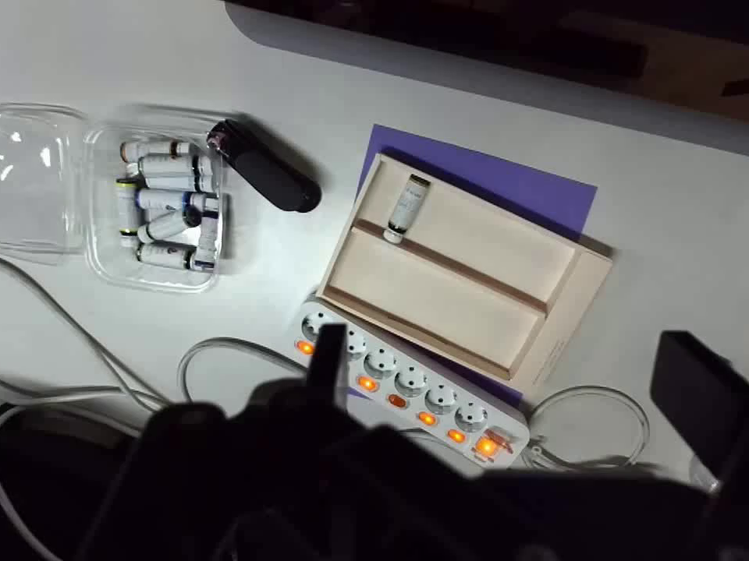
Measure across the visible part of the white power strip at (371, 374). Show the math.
True size ≈ 31.0 cm
Edges: (290, 328), (517, 458)
Size in the image = sqrt((517 - 290)^2 + (458 - 328)^2) = 262 px
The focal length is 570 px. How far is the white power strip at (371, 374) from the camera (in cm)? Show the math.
Distance from the camera = focal length * true size / size in the image = 570 * 31.0 / 262 = 67.4 cm
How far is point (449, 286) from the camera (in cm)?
67.0
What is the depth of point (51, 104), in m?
0.645
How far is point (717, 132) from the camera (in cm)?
61.2
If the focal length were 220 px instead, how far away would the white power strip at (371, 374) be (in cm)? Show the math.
Distance from the camera = focal length * true size / size in the image = 220 * 31.0 / 262 = 26.0 cm
